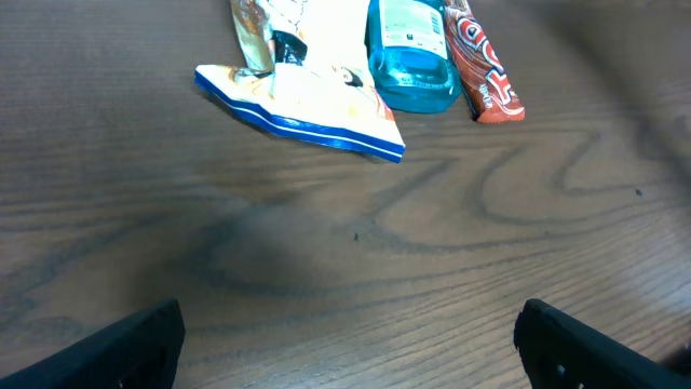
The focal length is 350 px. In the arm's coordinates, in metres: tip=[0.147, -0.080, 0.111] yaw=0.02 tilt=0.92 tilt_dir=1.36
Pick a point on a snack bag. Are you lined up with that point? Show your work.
Snack bag: at (303, 93)
Going straight down, the gripper lands at: (285, 339)
Offset right in the image ≈ -0.006 m, after correcting for the viewing angle (in raw pixels, the point is right of the landing spot)
Offset up in the image ≈ 0.142 m
Image right, in the arm's axes = (cos(yaw), sin(yaw)) = (cos(0.02), sin(0.02)) = (1.000, 0.020)
Image up, in the arm's axes = (-sin(yaw), cos(yaw)) = (-0.020, 1.000)
Move = offset right · image right + offset up · image up = -0.006 · (1.000, 0.020) + 0.142 · (-0.020, 1.000) = (-0.009, 0.142) m
New position = tip + move = (0.147, -0.080) + (-0.009, 0.142) = (0.138, 0.062) m
Distance to move = √((-0.009)² + 0.142²) = 0.142 m
Lined up (within 0.02 m)? 0.142 ≥ 0.02, so no
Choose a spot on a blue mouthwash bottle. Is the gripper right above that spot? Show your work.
Blue mouthwash bottle: at (414, 70)
Going straight down, the gripper lands at: (285, 339)
Offset right in the image ≈ 0.078 m
Offset up in the image ≈ 0.192 m
Image right, in the arm's axes = (cos(yaw), sin(yaw)) = (cos(0.02), sin(0.02)) = (1.000, 0.020)
Image up, in the arm's axes = (-sin(yaw), cos(yaw)) = (-0.020, 1.000)
Move = offset right · image right + offset up · image up = 0.078 · (1.000, 0.020) + 0.192 · (-0.020, 1.000) = (0.074, 0.194) m
New position = tip + move = (0.147, -0.080) + (0.074, 0.194) = (0.221, 0.114) m
Distance to move = √(0.074² + 0.194²) = 0.208 m
Lined up (within 0.02 m)? 0.208 ≥ 0.02, so no
